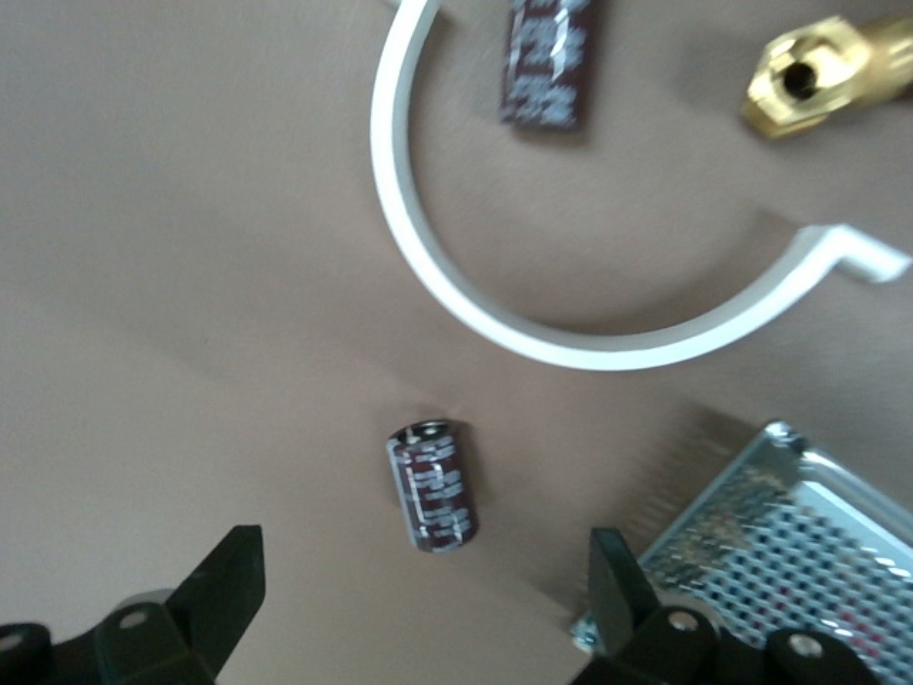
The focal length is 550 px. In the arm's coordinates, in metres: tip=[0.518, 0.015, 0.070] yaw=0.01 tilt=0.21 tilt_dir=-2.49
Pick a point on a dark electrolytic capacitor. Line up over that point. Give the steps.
Dark electrolytic capacitor: pixel (422, 450)
Where the gripper would land: (458, 477)
Gap right in the image ≈ -0.014 m
Gap up in the image ≈ 0.012 m
Image right, in the arm's axes = (cos(yaw), sin(yaw)) = (cos(0.01), sin(0.01)) = (1.000, 0.010)
Image up, in the arm's axes = (-sin(yaw), cos(yaw)) = (-0.010, 1.000)
Move = gap right × image right + gap up × image up = -0.014 × (1.000, 0.010) + 0.012 × (-0.010, 1.000) = (-0.014, 0.012) m
Goal = tip + move = (0.518, 0.015) + (-0.014, 0.012) = (0.504, 0.027) m
Distance to move = √((-0.014)² + 0.012²) = 0.018 m
Already lined up (within 0.02 m)? 0.018 < 0.02, so yes
